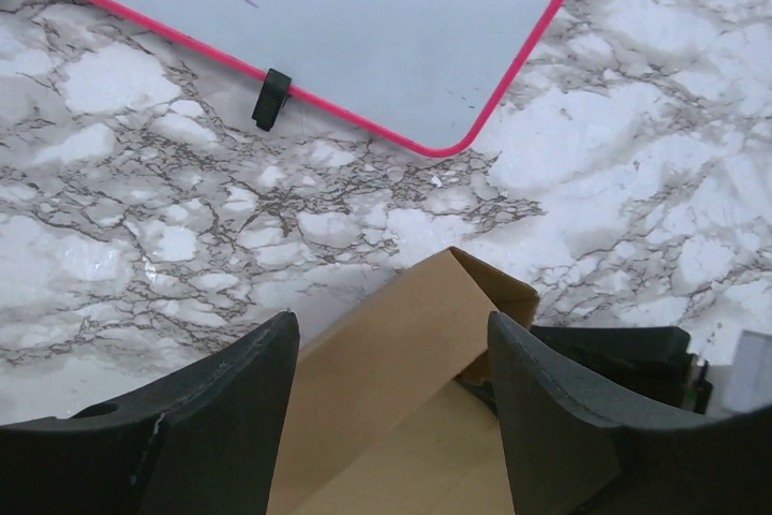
range to the cardboard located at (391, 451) (centimeters): 31
